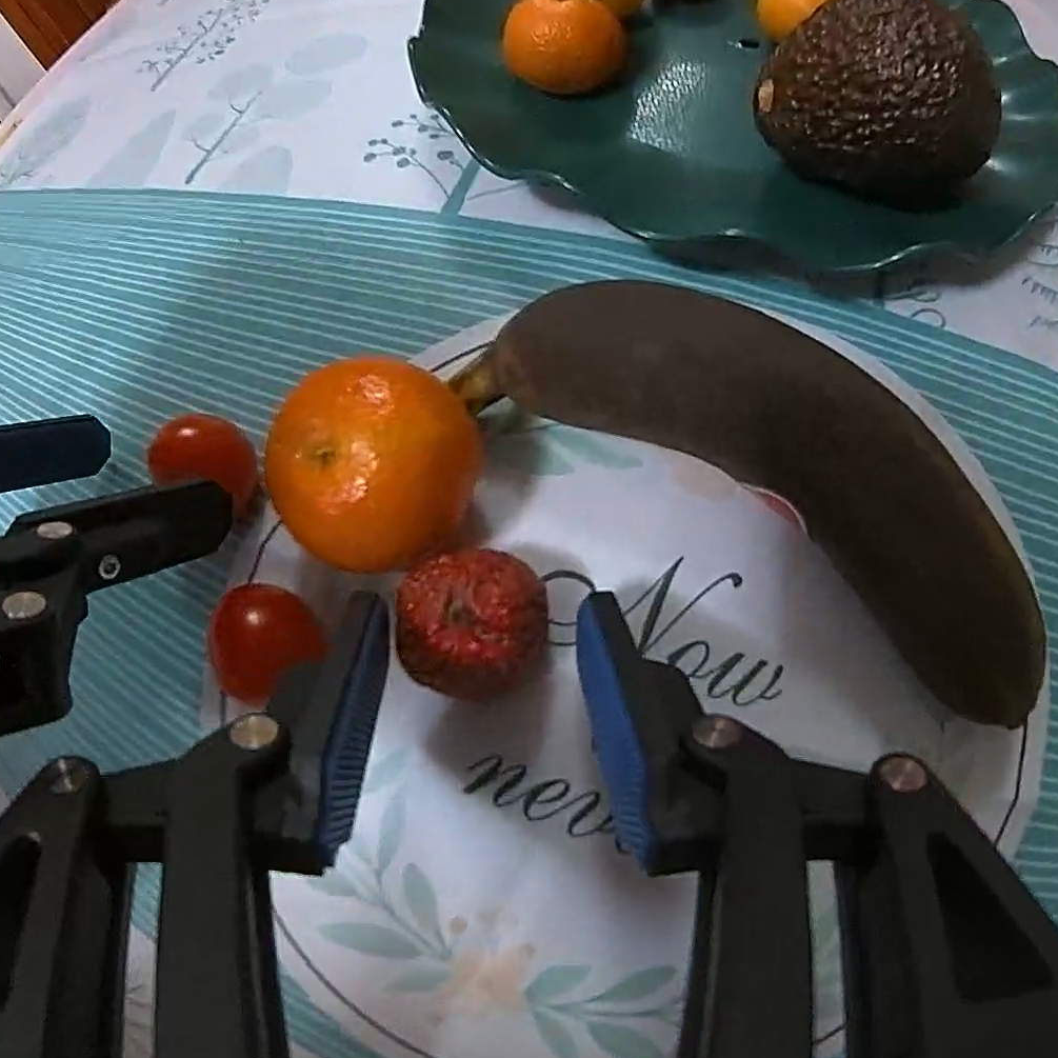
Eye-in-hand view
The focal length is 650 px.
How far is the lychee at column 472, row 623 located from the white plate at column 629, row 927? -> approx. 8 cm
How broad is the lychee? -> approx. 3 cm
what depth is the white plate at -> approx. 10 cm
